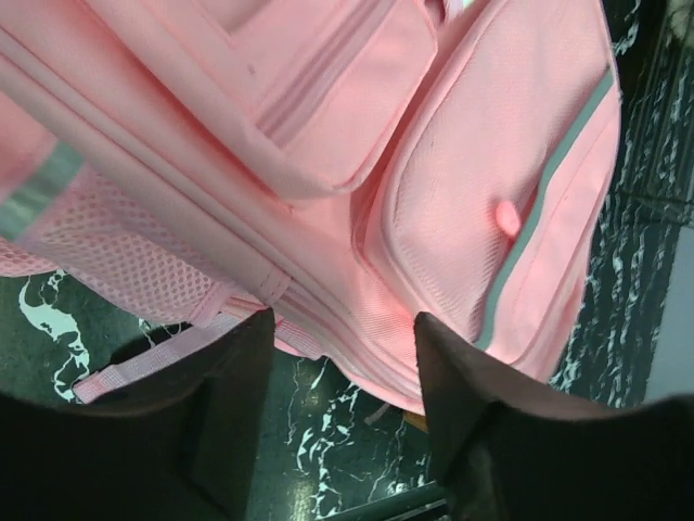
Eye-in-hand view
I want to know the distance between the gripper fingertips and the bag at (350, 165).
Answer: about 67 millimeters
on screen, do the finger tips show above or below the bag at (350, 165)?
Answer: below
